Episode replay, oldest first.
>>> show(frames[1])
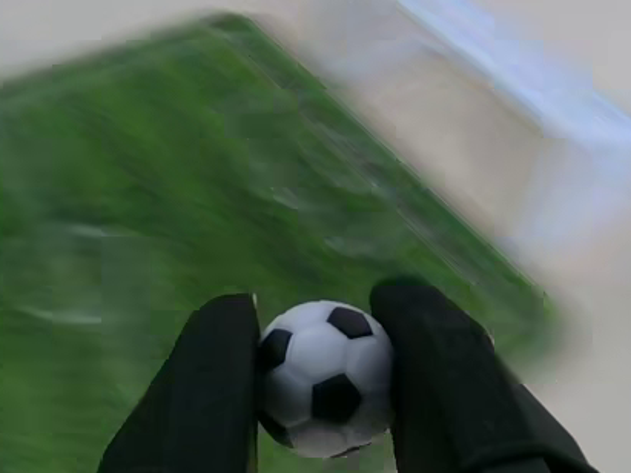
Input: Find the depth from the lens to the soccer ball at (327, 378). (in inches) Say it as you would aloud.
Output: three inches
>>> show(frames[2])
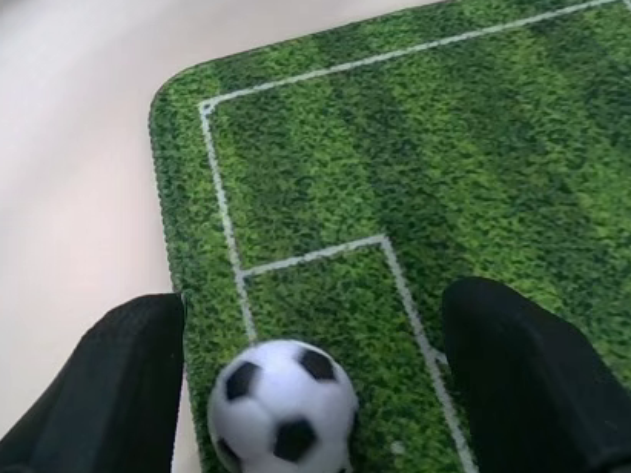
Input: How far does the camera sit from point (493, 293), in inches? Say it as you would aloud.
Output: four inches
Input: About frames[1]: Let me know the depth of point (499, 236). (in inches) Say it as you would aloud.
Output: eight inches
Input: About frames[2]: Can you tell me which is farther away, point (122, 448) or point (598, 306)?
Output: point (598, 306)
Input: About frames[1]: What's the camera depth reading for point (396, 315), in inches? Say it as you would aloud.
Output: three inches
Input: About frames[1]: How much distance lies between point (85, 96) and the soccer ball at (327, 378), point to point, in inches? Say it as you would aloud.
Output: eight inches
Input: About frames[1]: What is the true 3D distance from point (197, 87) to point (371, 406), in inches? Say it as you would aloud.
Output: eight inches
